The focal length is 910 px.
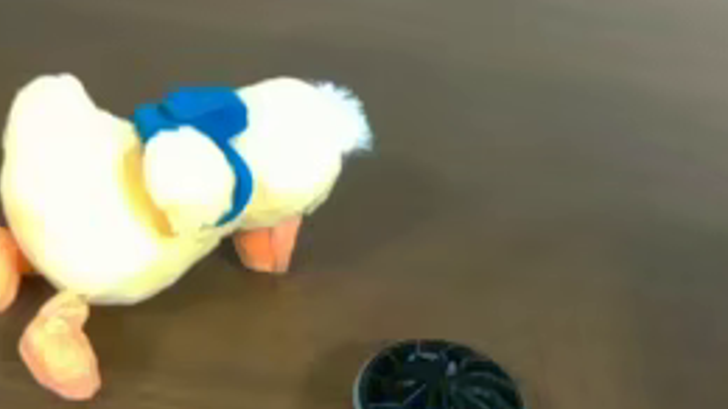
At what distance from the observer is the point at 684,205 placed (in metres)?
0.411

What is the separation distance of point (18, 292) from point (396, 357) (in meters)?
0.136

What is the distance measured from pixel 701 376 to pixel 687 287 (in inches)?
1.91

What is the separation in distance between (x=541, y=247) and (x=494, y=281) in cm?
3.1

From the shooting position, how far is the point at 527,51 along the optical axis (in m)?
0.503

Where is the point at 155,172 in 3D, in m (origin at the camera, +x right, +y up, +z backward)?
(-0.063, 0.009, -0.271)

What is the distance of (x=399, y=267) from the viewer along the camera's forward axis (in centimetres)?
35.2

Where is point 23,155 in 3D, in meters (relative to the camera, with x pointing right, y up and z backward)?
(-0.105, 0.015, -0.275)

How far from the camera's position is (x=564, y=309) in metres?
0.346

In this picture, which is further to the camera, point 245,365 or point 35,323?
point 245,365

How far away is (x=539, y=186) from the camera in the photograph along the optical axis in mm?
408

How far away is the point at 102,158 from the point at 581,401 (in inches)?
6.95

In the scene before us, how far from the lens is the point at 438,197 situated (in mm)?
390

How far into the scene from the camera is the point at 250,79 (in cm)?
44.7

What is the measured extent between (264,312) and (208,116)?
0.076m

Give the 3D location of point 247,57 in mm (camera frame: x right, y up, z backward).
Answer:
(-59, 73, -461)

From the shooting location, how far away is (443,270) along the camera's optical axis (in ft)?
1.162

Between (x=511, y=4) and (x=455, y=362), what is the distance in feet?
1.032

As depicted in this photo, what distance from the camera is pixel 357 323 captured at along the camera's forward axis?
1.065ft
